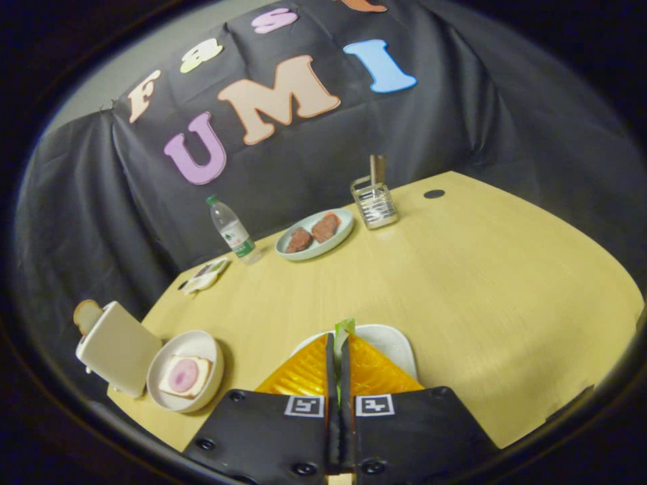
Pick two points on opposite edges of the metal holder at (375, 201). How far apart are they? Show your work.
Physical size ≈ 8.0 cm
Edges: (353, 196), (388, 188)
Size in the image = √((388 - 353)² + (196 - 188)²) = 36 px
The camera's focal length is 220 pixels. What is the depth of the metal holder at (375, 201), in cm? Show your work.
Depth = focal length × physical size / size in the image = 220 × 8.0 / 36 = 48.9 cm
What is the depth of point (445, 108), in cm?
54.2
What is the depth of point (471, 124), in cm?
56.8
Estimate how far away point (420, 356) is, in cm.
20.2
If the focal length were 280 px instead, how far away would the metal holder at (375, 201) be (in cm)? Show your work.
Depth = focal length × physical size / size in the image = 280 × 8.0 / 36 = 62.2 cm
